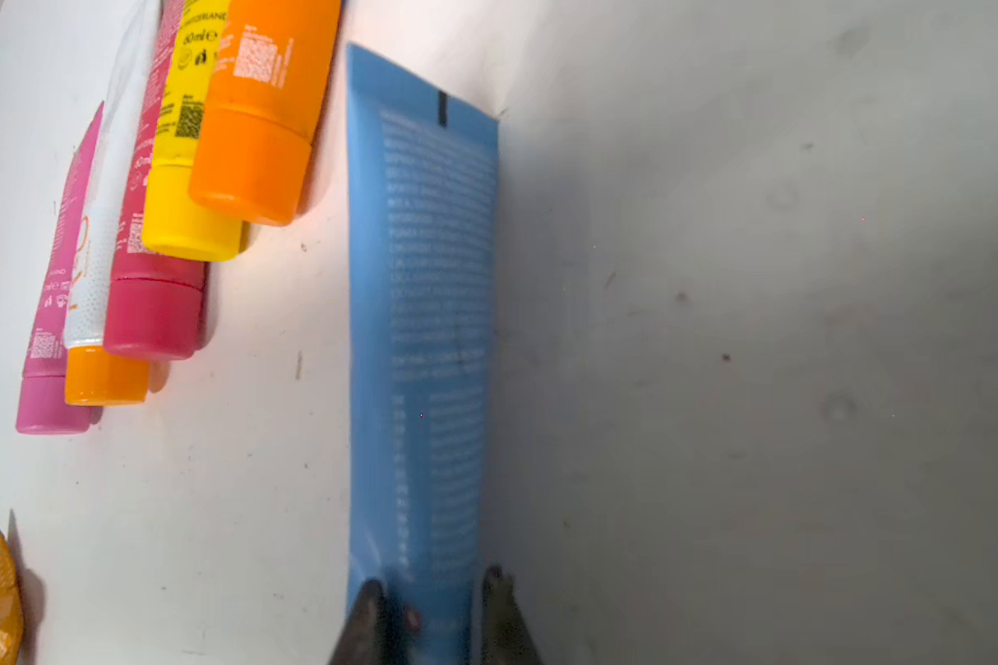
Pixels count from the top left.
[INFO] fingertips to the yellow tube at x=181, y=229 along approach axis: 88 mm
[INFO] left/right shift for the yellow tube at x=181, y=229: 72 mm to the left
[INFO] gripper line-up move for the blue toothpaste tube at x=411, y=473: 3 mm to the left and 23 mm up
[INFO] the blue toothpaste tube at x=411, y=473 distance from viewpoint: 88 mm
[INFO] TCP vertical move in camera frame for the yellow tube at x=181, y=229: up
